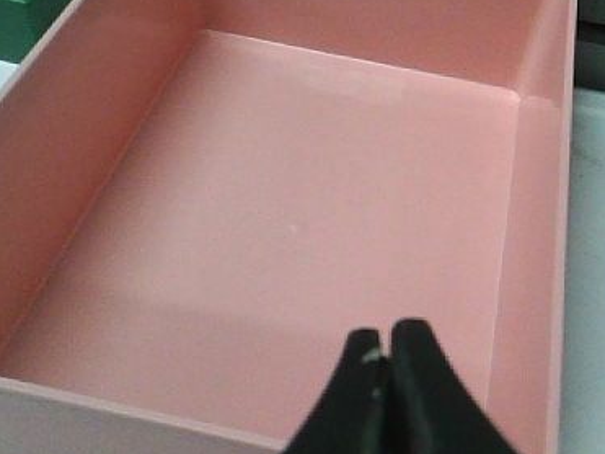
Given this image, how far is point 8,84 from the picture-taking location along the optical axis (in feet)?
1.146

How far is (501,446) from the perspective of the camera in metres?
0.081

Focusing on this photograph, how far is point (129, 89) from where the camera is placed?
45.4 centimetres

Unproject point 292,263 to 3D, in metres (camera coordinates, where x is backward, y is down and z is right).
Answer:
(-0.416, 0.019, -0.005)

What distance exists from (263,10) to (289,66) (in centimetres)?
3.9

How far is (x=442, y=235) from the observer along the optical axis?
432mm

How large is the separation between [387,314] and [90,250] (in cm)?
15.1

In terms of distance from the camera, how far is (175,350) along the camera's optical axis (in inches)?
15.08

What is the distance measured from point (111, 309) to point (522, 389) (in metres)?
0.197

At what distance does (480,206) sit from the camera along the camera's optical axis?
44.6cm

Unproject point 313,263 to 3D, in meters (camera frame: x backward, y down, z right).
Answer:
(-0.417, 0.019, 0.006)

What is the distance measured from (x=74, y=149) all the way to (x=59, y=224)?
0.122 feet

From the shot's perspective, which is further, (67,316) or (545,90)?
(545,90)

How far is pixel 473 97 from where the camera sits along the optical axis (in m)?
0.505

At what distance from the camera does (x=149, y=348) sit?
383 millimetres

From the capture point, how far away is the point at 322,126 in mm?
481

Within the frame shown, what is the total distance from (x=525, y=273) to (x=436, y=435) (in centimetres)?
28.6

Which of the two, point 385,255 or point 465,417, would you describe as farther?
point 385,255

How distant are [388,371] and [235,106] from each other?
0.404 metres

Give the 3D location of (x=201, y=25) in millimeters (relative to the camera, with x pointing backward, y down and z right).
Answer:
(-528, -132, -66)

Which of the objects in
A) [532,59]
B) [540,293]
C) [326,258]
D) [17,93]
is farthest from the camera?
[532,59]

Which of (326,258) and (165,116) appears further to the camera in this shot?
(165,116)

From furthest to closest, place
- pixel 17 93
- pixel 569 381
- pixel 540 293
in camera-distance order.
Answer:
1. pixel 569 381
2. pixel 17 93
3. pixel 540 293
